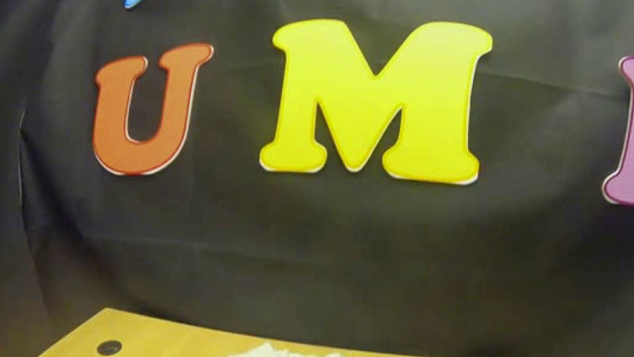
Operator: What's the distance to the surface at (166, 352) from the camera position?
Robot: 629mm
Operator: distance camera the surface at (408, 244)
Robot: 635mm
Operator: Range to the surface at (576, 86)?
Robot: 552mm
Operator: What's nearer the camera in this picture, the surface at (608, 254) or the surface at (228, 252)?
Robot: The surface at (608, 254)
